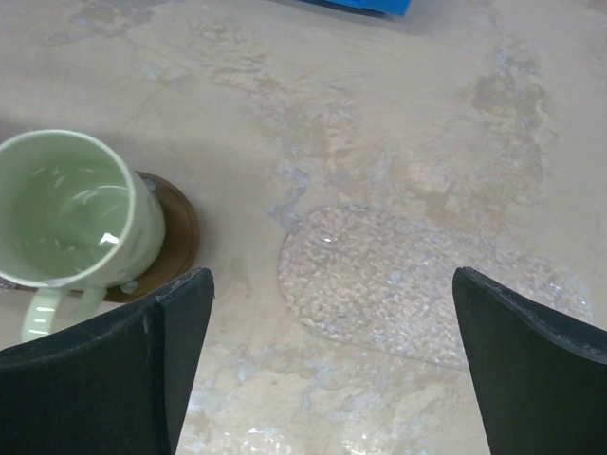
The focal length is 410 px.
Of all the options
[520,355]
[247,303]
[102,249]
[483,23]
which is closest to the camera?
[520,355]

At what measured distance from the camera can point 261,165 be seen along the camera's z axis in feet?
1.21

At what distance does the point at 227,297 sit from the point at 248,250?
42mm

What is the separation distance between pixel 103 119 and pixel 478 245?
348 millimetres

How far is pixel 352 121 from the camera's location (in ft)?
1.25

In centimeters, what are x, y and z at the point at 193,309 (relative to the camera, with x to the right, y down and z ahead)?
(-3.4, 2.6, 13.2)

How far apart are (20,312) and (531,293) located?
429 millimetres

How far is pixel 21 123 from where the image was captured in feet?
1.17

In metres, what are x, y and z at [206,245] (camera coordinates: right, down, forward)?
(-0.080, 0.015, 0.350)

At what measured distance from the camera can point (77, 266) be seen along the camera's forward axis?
0.31m

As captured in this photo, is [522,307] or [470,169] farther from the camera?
[470,169]

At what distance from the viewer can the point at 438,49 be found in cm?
40.6

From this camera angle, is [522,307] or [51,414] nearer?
[51,414]

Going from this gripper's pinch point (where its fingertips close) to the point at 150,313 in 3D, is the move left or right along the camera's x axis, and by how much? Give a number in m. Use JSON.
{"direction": "left", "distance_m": 0.048}

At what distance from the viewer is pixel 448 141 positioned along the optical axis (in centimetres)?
38.7

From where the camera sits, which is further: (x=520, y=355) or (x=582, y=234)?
(x=582, y=234)

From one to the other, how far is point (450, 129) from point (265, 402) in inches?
11.75

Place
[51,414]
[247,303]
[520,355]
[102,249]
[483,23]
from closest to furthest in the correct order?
1. [51,414]
2. [520,355]
3. [102,249]
4. [247,303]
5. [483,23]

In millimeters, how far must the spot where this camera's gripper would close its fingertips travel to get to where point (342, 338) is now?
210

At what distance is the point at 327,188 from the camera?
368 millimetres

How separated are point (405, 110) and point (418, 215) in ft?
0.34

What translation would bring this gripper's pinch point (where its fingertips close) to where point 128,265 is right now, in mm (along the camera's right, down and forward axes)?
(-120, 7, 118)

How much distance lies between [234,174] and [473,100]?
0.24 meters

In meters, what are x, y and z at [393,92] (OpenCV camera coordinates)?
(0.087, -0.130, 0.392)

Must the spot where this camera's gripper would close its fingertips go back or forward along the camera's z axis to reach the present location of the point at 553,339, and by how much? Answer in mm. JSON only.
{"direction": "back", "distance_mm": 71}

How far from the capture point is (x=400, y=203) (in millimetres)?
371

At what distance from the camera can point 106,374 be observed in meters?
0.08
